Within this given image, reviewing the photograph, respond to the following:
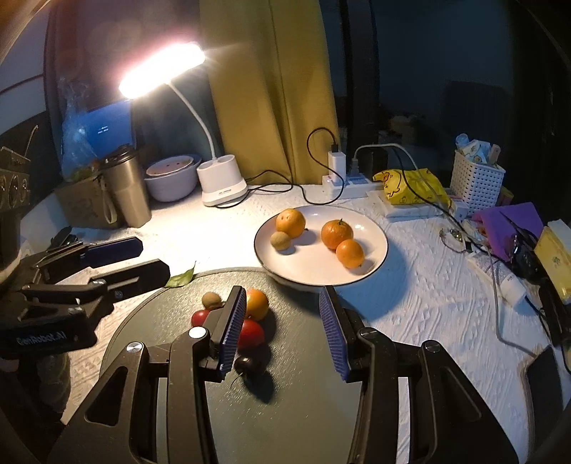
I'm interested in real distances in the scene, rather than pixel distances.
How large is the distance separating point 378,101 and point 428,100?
0.530ft

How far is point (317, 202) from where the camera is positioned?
42.9 centimetres

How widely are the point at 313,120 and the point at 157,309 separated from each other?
42.4 cm

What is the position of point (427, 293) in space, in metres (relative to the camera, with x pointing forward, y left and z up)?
(0.222, -0.180, -0.075)

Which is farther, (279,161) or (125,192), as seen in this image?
(279,161)

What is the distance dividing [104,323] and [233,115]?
449 mm

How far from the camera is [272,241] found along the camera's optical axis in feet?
0.981

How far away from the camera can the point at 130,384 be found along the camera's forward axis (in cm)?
4.3

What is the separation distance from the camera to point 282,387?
0.527 feet

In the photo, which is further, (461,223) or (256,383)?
(461,223)

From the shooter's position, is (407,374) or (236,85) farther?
(236,85)

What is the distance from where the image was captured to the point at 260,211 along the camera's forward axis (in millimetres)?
416

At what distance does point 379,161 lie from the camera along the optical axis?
39.7 cm

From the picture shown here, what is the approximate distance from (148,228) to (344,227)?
374 millimetres

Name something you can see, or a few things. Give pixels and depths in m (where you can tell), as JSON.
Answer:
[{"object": "round dark tray", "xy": [303, 410], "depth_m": 0.140}, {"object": "small brown fruit", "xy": [280, 240], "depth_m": 0.296}, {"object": "white plate", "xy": [375, 257]}, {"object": "green leaf", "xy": [180, 278], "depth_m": 0.279}]

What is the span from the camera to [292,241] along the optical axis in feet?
1.053

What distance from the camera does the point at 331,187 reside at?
0.421m

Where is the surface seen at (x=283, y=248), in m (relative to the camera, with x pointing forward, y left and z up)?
(0.299, -0.001, -0.020)
